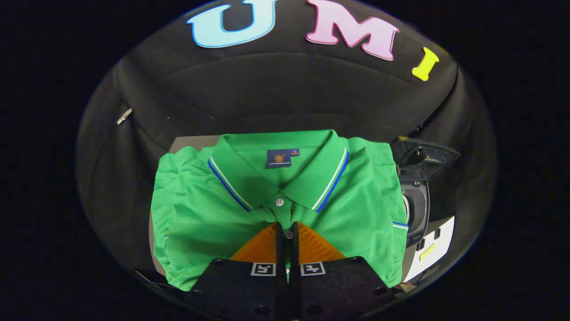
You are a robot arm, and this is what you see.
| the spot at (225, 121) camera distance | 649 mm |
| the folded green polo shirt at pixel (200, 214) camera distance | 138 mm |
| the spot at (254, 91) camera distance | 507 mm |
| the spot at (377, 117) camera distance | 647 mm |
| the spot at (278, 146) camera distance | 185 mm |
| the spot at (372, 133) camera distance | 764 mm |
